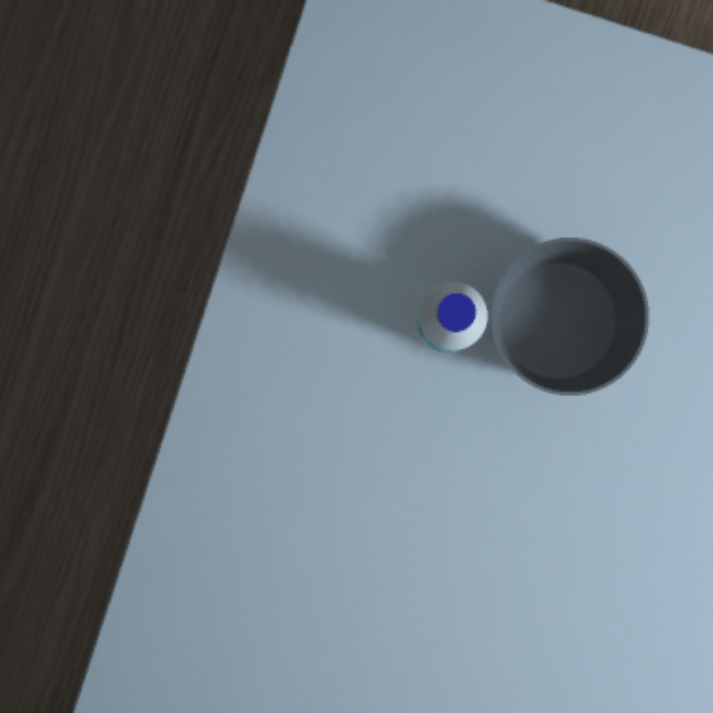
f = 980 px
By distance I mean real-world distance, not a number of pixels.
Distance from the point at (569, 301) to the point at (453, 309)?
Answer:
19 centimeters
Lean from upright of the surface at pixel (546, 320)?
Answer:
90°
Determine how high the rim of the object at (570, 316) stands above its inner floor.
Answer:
6 centimeters
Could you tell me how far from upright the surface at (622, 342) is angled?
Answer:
12°
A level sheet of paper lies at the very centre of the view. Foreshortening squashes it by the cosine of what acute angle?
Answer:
3°
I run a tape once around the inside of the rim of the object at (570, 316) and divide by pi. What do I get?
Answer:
13 centimeters
